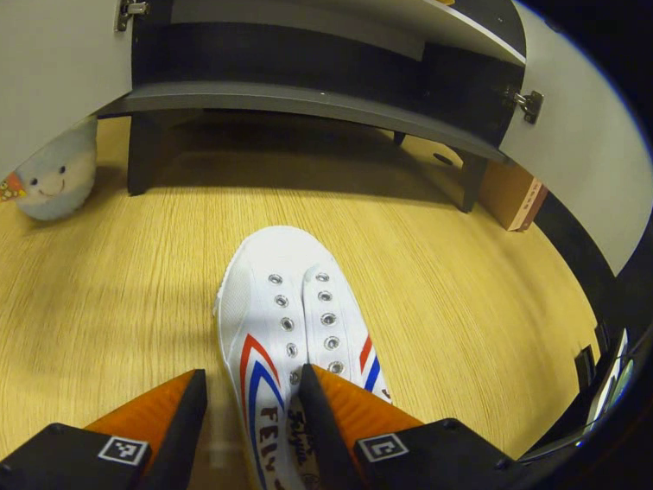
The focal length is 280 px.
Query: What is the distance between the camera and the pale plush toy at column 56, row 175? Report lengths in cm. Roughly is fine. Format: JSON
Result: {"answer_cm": 16}
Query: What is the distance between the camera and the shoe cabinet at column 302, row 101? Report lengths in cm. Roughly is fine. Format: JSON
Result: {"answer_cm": 22}
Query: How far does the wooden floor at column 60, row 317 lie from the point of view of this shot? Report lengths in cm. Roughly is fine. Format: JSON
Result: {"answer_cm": 13}
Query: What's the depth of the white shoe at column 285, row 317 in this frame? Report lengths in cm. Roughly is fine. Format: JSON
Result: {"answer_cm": 15}
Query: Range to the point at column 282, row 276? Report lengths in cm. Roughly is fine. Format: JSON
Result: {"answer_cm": 17}
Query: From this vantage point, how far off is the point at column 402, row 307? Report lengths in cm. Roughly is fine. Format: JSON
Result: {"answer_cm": 24}
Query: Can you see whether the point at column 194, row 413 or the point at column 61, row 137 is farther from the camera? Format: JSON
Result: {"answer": "point at column 61, row 137"}
